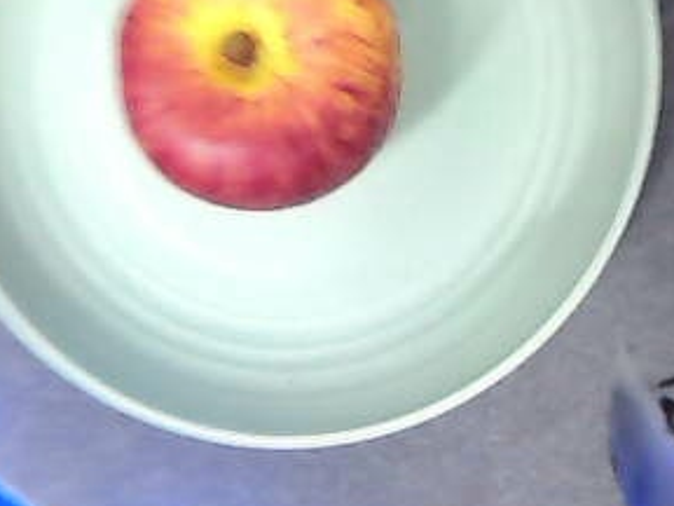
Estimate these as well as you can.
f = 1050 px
### Compute the depth of the spot at (335, 202) in camera coordinates.
Roughly 30.3 cm.

### Compute the depth of the spot at (401, 263) in camera coordinates.
Roughly 30.6 cm.

### Compute the depth of the spot at (153, 242) in camera coordinates.
Roughly 30.3 cm.

### Compute the depth of the spot at (279, 219) in camera coordinates.
Roughly 30.3 cm.

### Compute the depth of the spot at (586, 256) in camera coordinates.
Roughly 28.9 cm.

### Compute the depth of the spot at (422, 350) in camera coordinates.
Roughly 30.2 cm.

